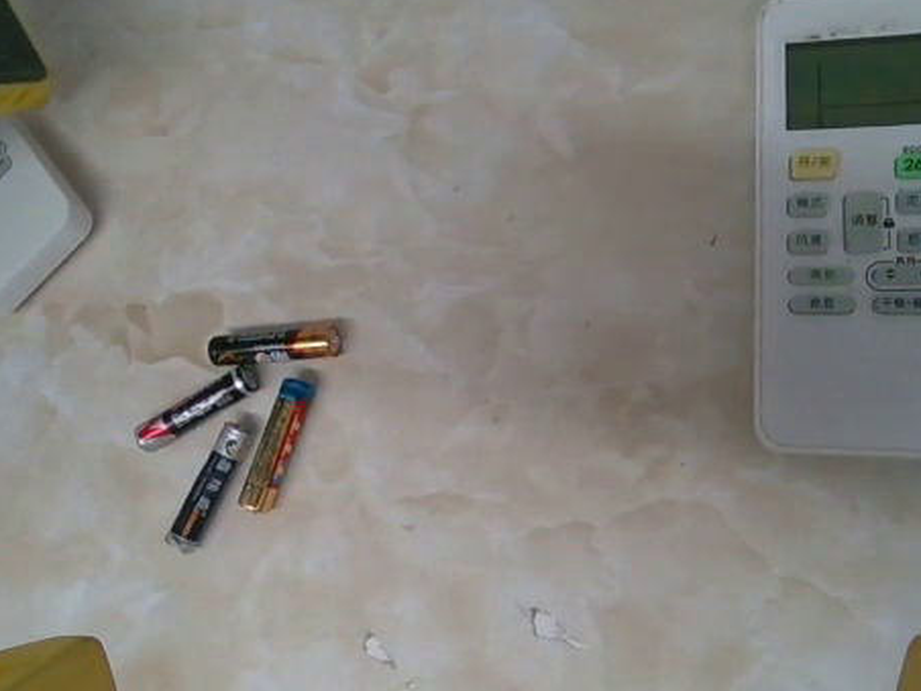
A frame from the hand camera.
I can touch the white remote control at column 864, row 223 with my fingertips by moving 9.5 cm to the right, 1.7 cm up and 13.6 cm forward.
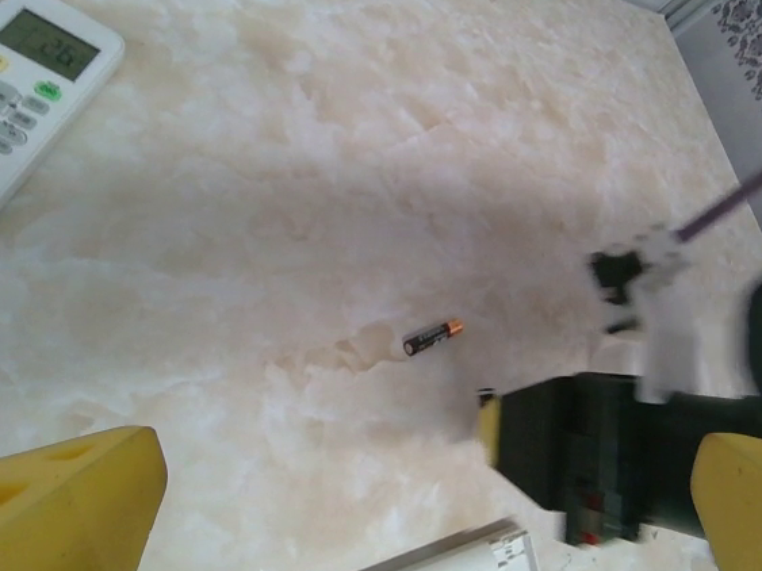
I can touch the white remote control with my fingertips by moving 18.9 cm to the left, 5.0 cm up and 21.7 cm forward.
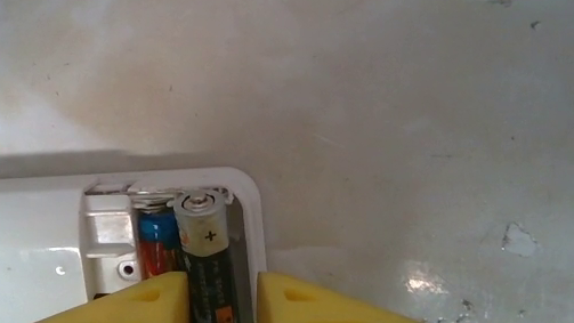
I can touch the battery at column 201, row 211 with my fingertips by moving 0.4 cm to the left, 1.9 cm up and 0.3 cm forward.
